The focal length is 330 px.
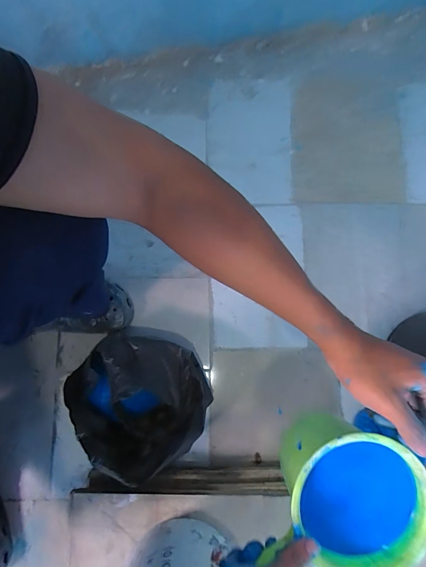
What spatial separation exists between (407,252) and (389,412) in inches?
18.82

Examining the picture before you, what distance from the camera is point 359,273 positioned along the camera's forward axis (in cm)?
67.0

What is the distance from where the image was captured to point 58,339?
0.639m

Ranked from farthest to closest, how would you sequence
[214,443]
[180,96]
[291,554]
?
1. [180,96]
2. [214,443]
3. [291,554]

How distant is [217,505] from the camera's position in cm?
51.9

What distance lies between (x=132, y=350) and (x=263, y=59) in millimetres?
653

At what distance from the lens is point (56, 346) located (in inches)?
24.98

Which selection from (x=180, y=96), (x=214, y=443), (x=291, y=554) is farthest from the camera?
(x=180, y=96)

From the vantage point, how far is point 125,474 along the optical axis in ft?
1.505

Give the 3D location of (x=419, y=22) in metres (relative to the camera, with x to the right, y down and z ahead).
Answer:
(0.437, -0.553, 0.695)

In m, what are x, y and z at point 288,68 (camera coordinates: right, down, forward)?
(0.158, -0.450, 0.687)

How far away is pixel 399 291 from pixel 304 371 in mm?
256

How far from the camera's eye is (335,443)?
12.16 inches

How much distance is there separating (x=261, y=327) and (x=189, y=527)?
343 mm

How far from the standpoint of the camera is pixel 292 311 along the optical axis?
32.0 centimetres

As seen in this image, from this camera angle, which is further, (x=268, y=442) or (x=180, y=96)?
(x=180, y=96)

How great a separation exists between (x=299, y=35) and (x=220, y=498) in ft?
2.932

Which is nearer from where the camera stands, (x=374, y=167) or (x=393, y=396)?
(x=393, y=396)

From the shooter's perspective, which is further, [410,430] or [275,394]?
[275,394]

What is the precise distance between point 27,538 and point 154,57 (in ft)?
3.103

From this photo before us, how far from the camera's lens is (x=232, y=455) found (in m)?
0.613

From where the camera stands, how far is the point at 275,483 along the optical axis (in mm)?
551

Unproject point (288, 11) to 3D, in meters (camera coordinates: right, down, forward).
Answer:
(0.151, -0.548, 0.661)
